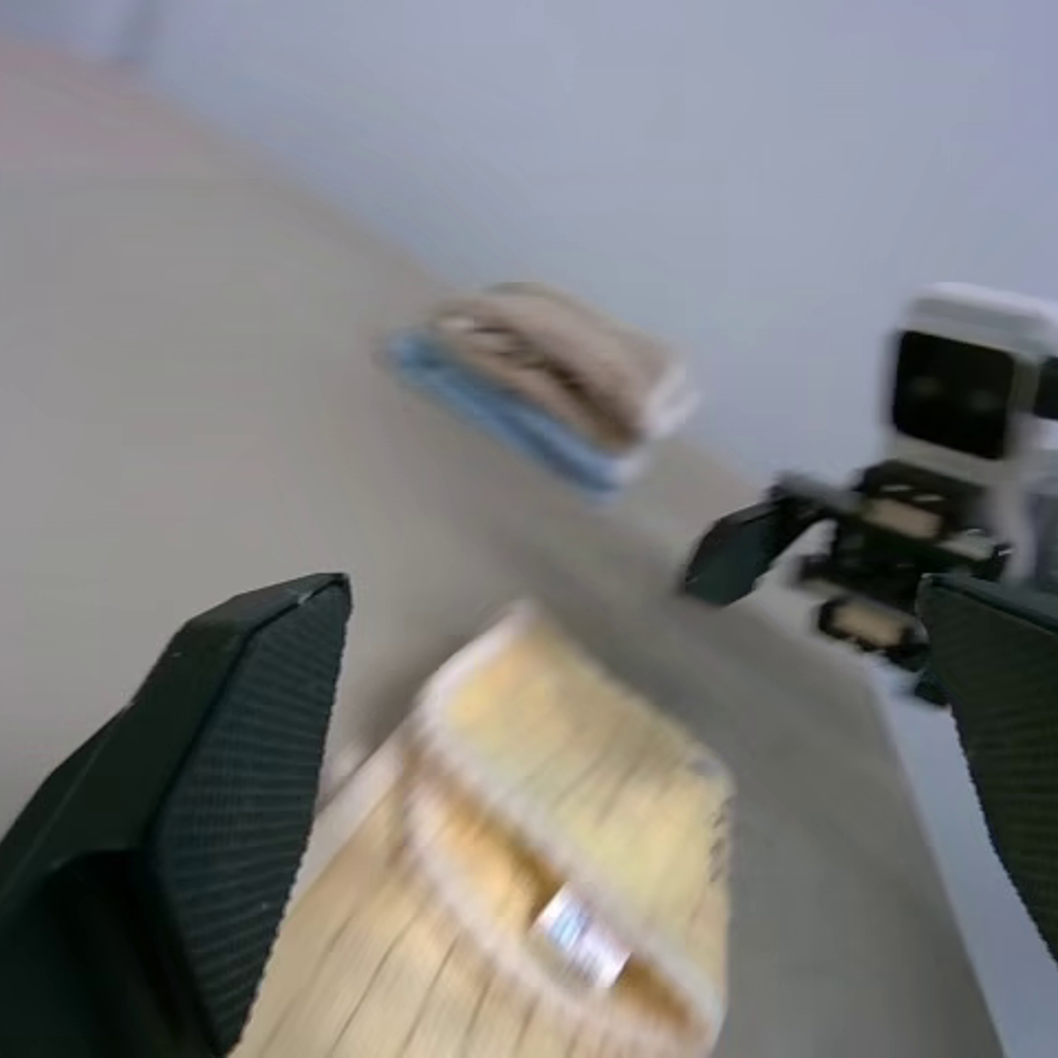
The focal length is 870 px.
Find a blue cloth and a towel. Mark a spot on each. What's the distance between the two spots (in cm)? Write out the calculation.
Blue cloth: at (508, 417), depth ≈ 49.0 cm
Towel: at (596, 373), depth ≈ 46.5 cm
Gap across the image ≈ 5.2 cm
Depth gap = 49.0 − 46.5 = 2.5 cm
Total distance = √(gap across the image² + depth gap²) = √(5.2² + 2.5²) = 5.8 cm
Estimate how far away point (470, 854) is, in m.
0.216
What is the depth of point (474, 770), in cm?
23.1
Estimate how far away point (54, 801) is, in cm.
6.1
